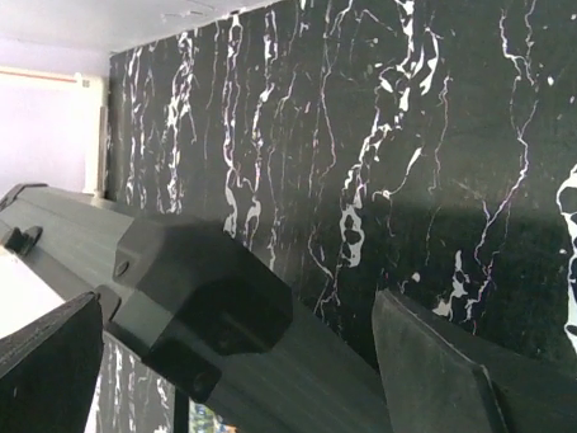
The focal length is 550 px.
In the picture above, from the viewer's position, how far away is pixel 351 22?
1.298ft

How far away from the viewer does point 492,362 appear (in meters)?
0.091

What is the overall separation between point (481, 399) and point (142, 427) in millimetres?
722

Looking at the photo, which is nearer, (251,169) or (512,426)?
(512,426)

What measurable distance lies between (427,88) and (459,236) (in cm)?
9.2

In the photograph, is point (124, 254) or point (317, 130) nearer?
point (124, 254)

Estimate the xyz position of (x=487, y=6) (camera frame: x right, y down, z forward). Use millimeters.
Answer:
(108, -114, 310)

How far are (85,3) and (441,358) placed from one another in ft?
1.854

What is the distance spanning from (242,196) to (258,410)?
1.125 ft

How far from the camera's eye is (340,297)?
1.323ft

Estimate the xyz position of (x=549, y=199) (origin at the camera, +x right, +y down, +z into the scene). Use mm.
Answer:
(128, -8, 281)

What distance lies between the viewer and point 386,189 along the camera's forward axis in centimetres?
36.9

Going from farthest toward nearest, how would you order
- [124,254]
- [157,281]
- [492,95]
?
[492,95], [124,254], [157,281]

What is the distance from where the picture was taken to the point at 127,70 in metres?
0.767

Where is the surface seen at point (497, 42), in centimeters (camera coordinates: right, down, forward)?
(11.2, -9.3, 30.5)

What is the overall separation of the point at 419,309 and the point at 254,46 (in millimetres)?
421

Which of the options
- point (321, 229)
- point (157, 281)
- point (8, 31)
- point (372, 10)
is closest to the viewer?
point (157, 281)

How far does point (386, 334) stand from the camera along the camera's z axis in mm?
133

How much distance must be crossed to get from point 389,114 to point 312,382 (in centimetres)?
22.0

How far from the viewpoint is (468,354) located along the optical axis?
0.095 metres

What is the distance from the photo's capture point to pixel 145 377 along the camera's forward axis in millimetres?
712

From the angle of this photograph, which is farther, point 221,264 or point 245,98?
point 245,98

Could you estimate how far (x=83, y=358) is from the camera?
12.1 centimetres
